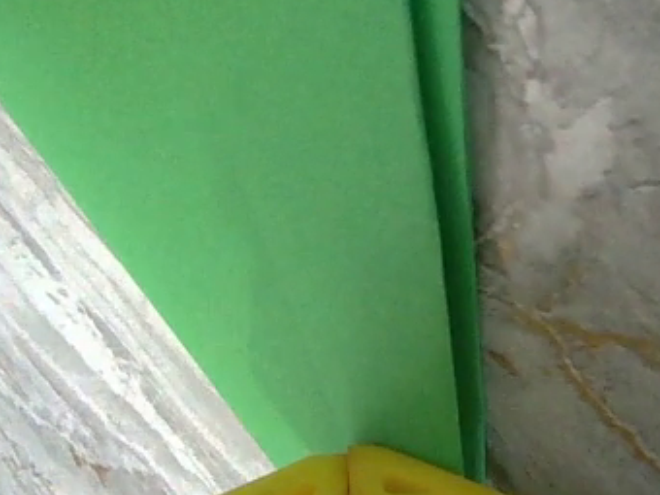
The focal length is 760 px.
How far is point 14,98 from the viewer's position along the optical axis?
125mm

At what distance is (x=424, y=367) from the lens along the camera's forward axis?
0.284ft

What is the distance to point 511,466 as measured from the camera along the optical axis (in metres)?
0.087

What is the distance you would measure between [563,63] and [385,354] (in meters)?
0.039

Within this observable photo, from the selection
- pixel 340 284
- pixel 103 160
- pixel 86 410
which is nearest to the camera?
pixel 340 284

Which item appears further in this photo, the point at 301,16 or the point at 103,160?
the point at 103,160

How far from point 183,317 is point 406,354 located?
0.041 metres

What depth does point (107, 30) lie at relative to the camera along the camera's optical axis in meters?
0.103

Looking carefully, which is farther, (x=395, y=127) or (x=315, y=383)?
(x=315, y=383)

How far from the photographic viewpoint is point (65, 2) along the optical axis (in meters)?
0.107

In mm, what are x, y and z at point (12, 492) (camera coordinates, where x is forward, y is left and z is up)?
(175, 72, -55)

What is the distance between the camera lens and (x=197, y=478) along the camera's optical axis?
12.7 centimetres

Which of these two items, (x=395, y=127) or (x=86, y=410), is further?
(x=86, y=410)

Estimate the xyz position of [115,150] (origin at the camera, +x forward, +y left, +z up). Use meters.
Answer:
(0.111, 0.032, 0.014)

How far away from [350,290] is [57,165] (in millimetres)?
60

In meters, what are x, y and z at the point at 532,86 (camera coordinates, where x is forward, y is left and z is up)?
(0.071, -0.019, 0.015)

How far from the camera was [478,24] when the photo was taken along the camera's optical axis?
72 mm

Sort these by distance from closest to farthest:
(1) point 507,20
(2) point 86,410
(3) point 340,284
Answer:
1. (1) point 507,20
2. (3) point 340,284
3. (2) point 86,410

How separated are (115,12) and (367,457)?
6.6cm

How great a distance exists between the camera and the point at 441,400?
0.086 meters

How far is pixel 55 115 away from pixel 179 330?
1.54 inches

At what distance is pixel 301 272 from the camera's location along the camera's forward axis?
94mm
